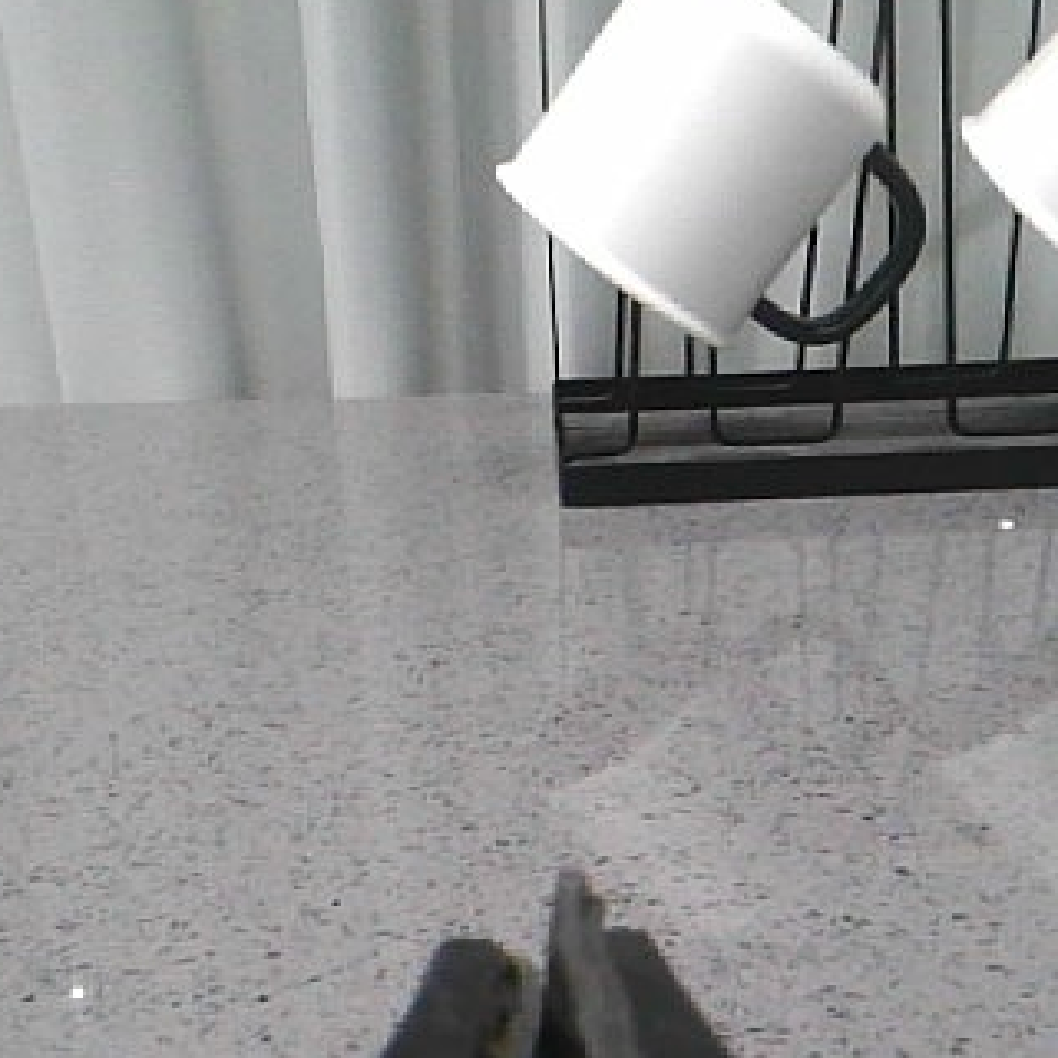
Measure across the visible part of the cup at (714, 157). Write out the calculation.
True size ≈ 12.4 cm
Edges: (583, 59), (895, 293)
Size in the image = √((895 - 583)² + (293 - 59)²) = 390 px
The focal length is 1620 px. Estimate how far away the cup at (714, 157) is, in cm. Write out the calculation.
Distance from the camera = focal length · true size / size in the image = 1620 · 12.4 / 390 = 51.5 cm
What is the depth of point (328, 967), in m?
0.29
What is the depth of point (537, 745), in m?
0.38
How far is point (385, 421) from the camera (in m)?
0.67
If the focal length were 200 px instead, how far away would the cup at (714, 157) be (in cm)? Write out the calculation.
Distance from the camera = focal length · true size / size in the image = 200 · 12.4 / 390 = 6.4 cm
